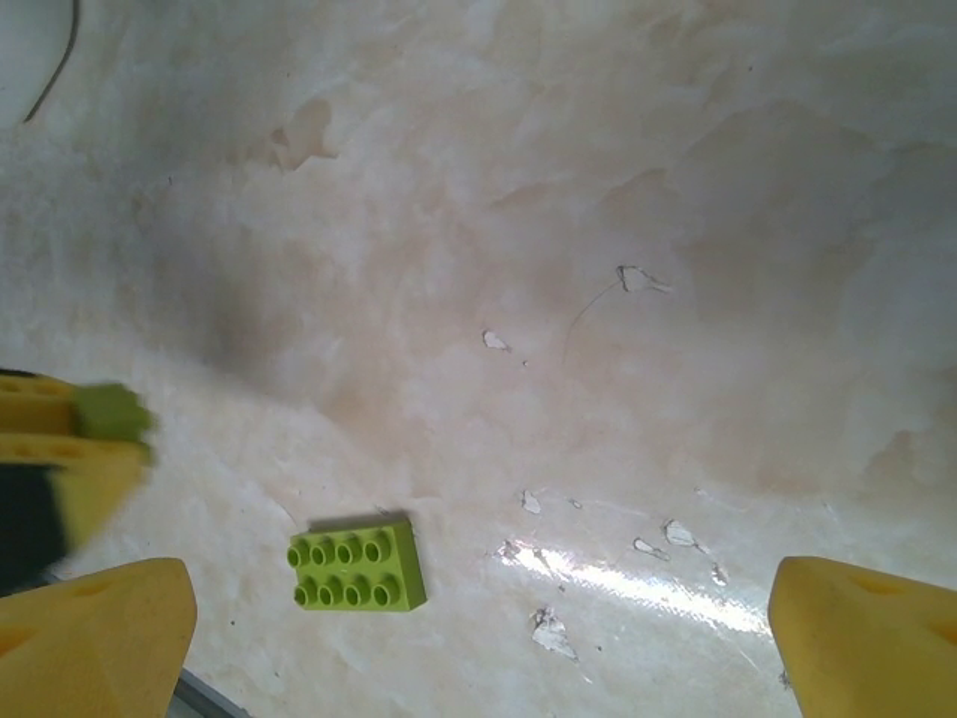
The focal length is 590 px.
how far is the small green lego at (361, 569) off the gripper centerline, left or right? About 4.5 cm left.
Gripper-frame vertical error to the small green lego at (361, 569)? You'd move 9.6 cm down.
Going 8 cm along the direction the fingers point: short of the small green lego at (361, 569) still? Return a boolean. true
